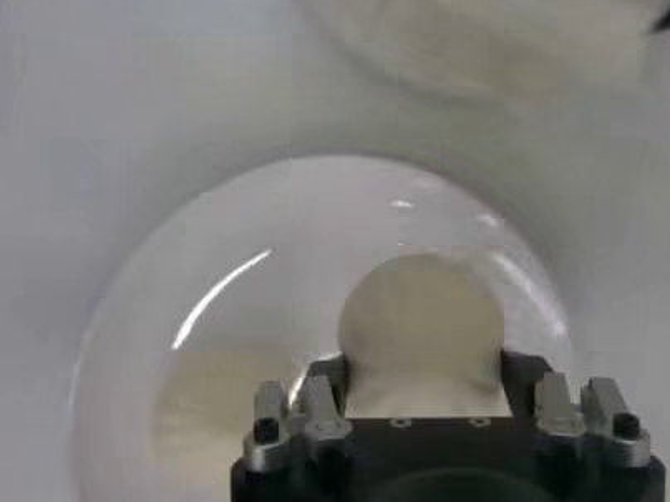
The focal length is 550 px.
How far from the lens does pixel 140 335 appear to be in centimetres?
32.9

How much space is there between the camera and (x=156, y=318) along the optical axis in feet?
1.09

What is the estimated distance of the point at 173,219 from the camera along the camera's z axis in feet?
1.05

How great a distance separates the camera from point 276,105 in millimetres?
349

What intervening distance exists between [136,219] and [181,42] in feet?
0.36

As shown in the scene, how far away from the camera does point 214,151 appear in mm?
345

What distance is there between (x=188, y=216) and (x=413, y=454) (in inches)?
8.50

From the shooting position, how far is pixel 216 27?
0.34 metres

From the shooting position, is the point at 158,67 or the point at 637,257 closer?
the point at 158,67

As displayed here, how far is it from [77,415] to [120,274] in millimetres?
81

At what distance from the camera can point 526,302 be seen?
35.1 cm

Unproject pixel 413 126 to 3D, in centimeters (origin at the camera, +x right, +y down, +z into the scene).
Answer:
(5.3, -8.3, 36.0)

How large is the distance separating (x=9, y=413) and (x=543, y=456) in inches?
12.12

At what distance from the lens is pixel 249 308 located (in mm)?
343

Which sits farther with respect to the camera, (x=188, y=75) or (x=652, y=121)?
(x=652, y=121)

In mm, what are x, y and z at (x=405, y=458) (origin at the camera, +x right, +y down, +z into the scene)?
(19, 56, 148)
